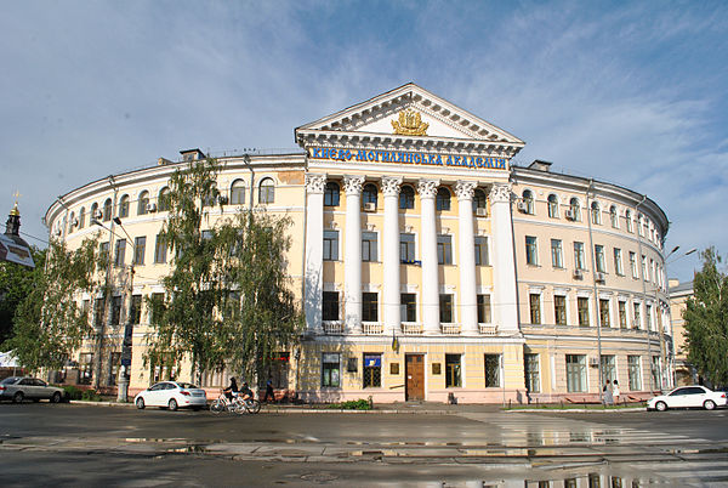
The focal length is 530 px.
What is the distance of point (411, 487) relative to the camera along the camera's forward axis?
29.4 feet

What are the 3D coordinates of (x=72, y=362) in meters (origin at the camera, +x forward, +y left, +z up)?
(39.47, 21.74, -8.82)

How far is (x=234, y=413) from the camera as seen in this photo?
25.7 meters

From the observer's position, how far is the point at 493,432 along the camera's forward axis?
1744 centimetres

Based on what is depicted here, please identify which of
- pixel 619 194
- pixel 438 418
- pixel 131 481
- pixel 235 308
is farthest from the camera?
pixel 619 194

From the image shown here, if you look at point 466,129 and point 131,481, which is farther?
point 466,129

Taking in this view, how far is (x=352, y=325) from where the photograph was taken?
3347 cm

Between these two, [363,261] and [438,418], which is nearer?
[438,418]

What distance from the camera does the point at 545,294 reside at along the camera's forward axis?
3781 cm

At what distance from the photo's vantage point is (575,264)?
39688 mm

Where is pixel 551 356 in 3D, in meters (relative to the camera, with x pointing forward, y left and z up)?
(36.62, -12.96, -7.76)

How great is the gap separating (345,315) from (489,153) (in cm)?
1525

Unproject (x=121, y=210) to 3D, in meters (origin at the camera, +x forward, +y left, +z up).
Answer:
(40.34, 18.44, 2.54)

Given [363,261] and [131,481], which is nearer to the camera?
[131,481]

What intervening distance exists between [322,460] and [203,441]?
4492mm

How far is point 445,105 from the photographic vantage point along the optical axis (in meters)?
36.6

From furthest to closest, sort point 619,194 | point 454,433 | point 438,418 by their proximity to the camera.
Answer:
point 619,194, point 438,418, point 454,433

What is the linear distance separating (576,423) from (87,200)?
39.4 metres

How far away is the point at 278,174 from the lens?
36.5 metres

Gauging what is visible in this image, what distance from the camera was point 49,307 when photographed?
37.2m

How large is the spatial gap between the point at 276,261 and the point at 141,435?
15797mm

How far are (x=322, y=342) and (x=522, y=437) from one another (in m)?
18.2

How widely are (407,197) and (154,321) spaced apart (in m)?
18.3
